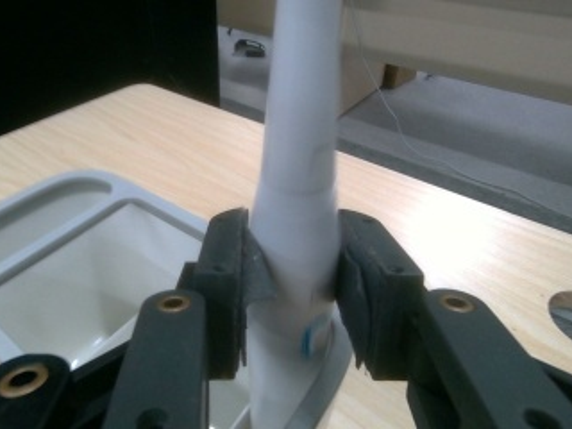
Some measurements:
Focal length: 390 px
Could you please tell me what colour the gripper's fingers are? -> The gripper's fingers are black or very dark grey.
Depth to the point at (512, 97), please. [cm] Format: JSON -> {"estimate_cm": 198.1}
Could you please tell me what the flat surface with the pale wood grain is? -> It is a table or desk top.
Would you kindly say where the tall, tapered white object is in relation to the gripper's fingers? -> Between the two fingers
